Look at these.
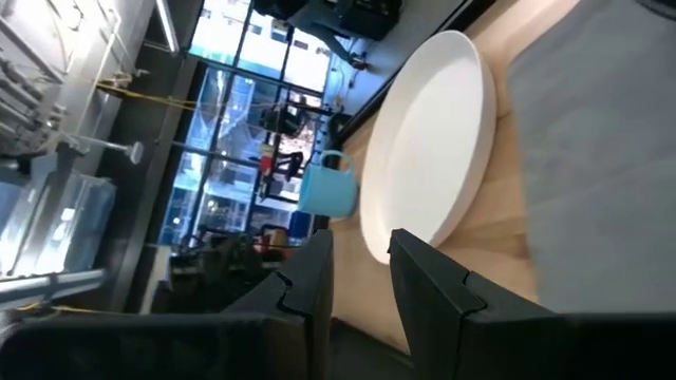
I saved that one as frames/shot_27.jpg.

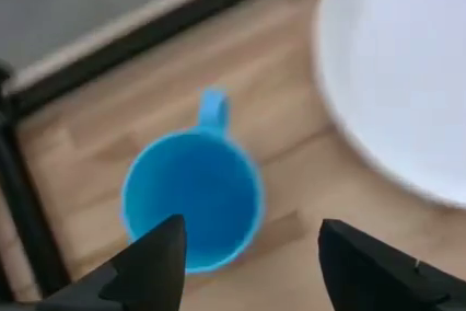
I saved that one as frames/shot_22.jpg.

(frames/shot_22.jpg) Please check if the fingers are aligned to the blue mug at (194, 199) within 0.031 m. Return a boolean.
False

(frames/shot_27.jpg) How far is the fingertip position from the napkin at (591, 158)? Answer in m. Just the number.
0.170

